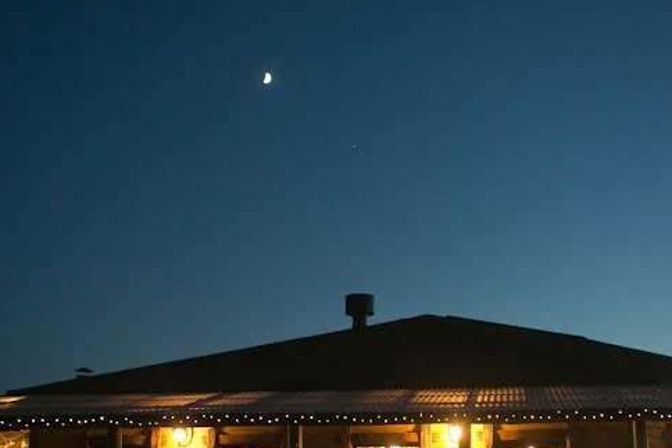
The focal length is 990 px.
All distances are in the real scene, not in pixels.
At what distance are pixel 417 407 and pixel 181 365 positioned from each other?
271 inches

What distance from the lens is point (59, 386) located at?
1660 centimetres

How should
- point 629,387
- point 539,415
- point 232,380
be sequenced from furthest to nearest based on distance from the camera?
point 232,380
point 629,387
point 539,415

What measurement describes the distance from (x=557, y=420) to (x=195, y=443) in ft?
17.0

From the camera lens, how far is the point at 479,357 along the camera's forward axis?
15054 mm

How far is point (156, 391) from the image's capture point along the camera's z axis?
14952mm

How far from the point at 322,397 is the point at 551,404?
10.9 ft

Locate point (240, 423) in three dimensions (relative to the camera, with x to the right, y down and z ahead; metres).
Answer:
(-1.12, 2.38, 11.69)

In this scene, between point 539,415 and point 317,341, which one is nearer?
point 539,415

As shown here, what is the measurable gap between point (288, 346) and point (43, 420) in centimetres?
579

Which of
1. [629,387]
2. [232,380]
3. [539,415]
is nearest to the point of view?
[539,415]

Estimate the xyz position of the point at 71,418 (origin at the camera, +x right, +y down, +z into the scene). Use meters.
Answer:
(-3.22, 2.38, 12.17)

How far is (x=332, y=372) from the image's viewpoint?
49.4ft

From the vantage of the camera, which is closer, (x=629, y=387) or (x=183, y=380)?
(x=629, y=387)

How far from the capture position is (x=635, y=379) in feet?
44.0

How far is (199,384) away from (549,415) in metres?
6.34

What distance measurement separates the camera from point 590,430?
42.0 ft

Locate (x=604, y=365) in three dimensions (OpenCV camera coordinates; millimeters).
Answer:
(3936, 2079, 14168)

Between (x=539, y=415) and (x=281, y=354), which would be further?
(x=281, y=354)

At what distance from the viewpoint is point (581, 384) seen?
13.5 metres

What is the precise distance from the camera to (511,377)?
13.9 metres

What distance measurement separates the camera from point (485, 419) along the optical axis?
1077 centimetres

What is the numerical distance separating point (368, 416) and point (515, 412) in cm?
165
